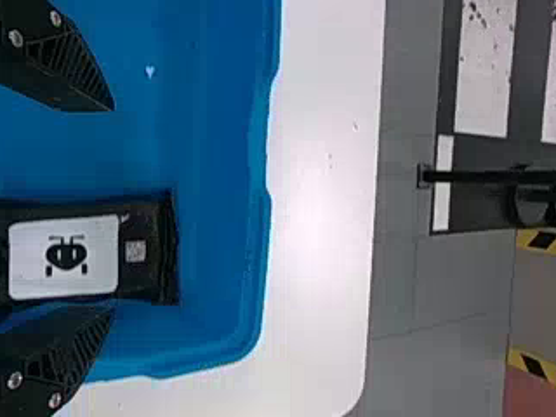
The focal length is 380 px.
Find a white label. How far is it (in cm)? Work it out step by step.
Location: (63, 251)
Opposite edges: (61, 219), (67, 295)
Size in the image = √((67 − 61)² + (295 − 219)²) = 76 px
Real size ≈ 5.1 cm
Distance from the camera = focal length × real size / size in the image = 380 × 5.1 / 76 = 25.5 cm
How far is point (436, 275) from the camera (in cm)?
167.0
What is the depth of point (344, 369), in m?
0.410
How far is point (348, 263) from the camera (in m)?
0.400
